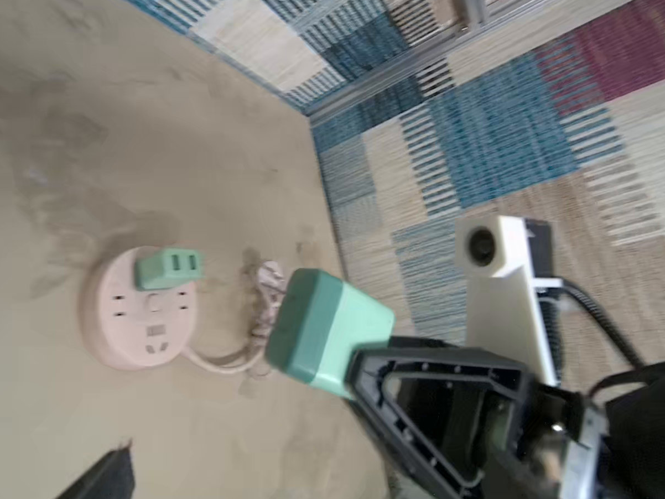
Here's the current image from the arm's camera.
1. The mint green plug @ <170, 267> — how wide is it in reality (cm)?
3.4 cm
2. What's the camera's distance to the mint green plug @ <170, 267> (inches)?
12.9 in
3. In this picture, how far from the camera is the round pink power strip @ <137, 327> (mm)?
323 mm
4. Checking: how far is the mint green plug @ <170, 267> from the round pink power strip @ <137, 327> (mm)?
55 mm
